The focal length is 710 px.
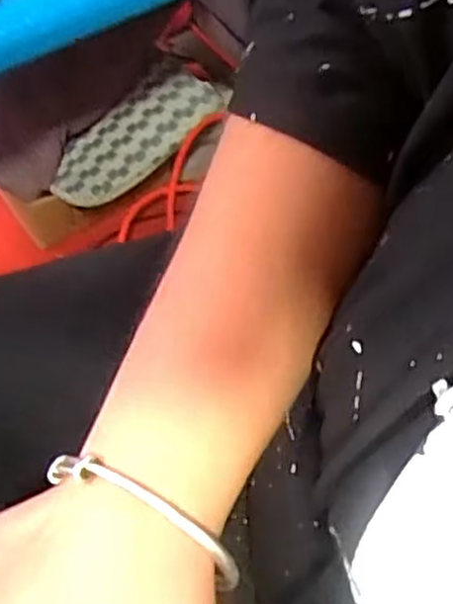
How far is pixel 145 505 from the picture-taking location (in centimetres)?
20.3

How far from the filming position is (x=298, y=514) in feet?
0.993

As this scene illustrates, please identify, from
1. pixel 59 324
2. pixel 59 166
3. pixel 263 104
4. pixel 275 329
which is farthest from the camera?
pixel 59 166

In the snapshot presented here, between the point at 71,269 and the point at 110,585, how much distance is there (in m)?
0.232

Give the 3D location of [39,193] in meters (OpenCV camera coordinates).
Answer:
(-0.250, -0.145, 0.936)

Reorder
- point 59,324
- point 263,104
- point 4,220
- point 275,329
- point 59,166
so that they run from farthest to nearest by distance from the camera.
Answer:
point 4,220
point 59,166
point 59,324
point 263,104
point 275,329

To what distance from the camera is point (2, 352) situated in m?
0.358

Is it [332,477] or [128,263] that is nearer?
[332,477]

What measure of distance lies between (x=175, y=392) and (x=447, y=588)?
0.300 ft

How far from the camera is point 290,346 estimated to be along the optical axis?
23.5 centimetres

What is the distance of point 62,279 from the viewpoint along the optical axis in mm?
393

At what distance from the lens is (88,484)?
211 millimetres

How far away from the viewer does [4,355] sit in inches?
14.11

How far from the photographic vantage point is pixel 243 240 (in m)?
0.245

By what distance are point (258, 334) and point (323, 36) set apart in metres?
0.111

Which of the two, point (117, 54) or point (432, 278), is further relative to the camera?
point (117, 54)

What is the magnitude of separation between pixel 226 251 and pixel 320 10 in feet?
0.308

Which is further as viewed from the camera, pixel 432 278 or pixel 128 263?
pixel 128 263

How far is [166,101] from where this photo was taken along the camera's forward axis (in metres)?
0.951

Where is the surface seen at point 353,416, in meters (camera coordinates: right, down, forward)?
(0.036, 0.033, 0.203)

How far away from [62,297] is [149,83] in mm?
646

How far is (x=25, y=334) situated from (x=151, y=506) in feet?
0.610

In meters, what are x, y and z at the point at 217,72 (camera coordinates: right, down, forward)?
(-0.017, -0.413, 1.274)
